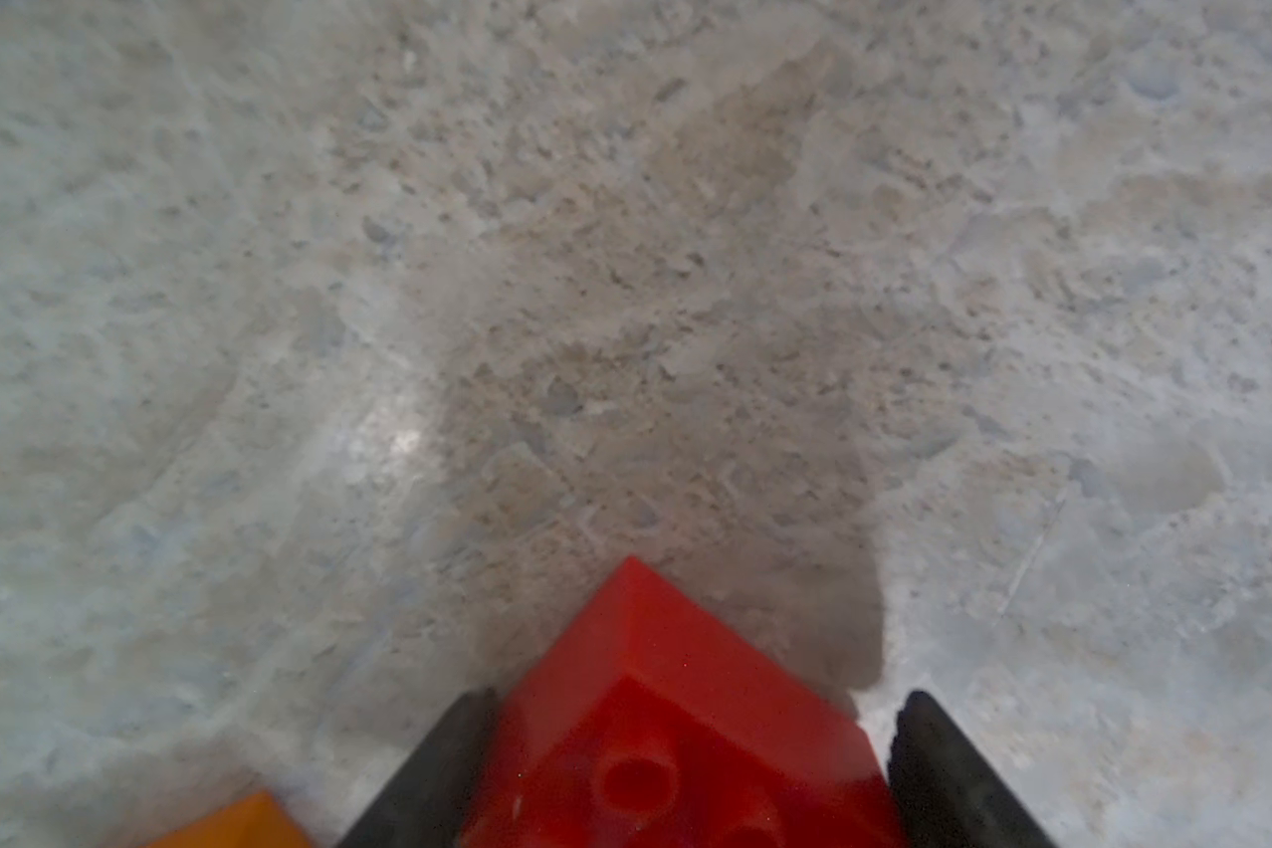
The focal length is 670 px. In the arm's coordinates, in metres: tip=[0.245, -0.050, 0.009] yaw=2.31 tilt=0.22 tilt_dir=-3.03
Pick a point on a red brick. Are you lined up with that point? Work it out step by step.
Red brick: pixel (658, 675)
Spot straight below the gripper: (697, 714)
Offset right in the image ≈ -0.006 m
Offset up in the image ≈ 0.023 m
Image right, in the arm's axes = (cos(yaw), sin(yaw)) = (cos(2.31), sin(2.31)) = (-0.674, 0.739)
Image up, in the arm's axes = (-sin(yaw), cos(yaw)) = (-0.739, -0.674)
Move = offset right × image right + offset up × image up = -0.006 × (-0.674, 0.739) + 0.023 × (-0.739, -0.674) = (-0.013, -0.020) m
New position = tip + move = (0.245, -0.050) + (-0.013, -0.020) = (0.232, -0.070) m
Distance to move = √((-0.013)² + (-0.020)²) = 0.024 m
Lined up (within 0.02 m)? 0.024 ≥ 0.02, so no
